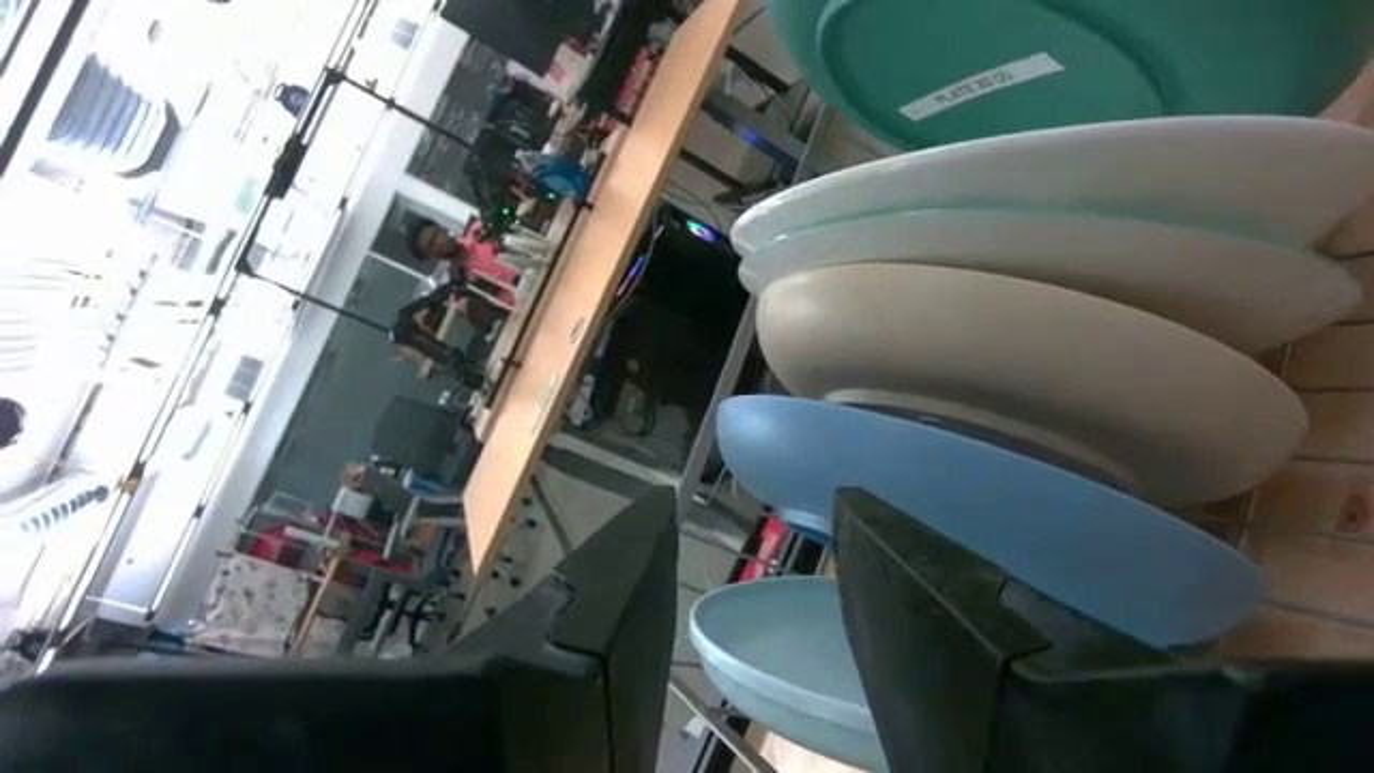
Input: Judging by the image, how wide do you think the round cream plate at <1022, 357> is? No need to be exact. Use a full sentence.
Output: The width of the round cream plate at <1022, 357> is 48 millimeters.
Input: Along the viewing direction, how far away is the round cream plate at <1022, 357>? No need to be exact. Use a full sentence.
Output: The round cream plate at <1022, 357> sits 201 millimeters from the camera.
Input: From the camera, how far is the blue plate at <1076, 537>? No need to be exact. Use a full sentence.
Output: The estimated depth of the blue plate at <1076, 537> from the camera is 184 millimeters.
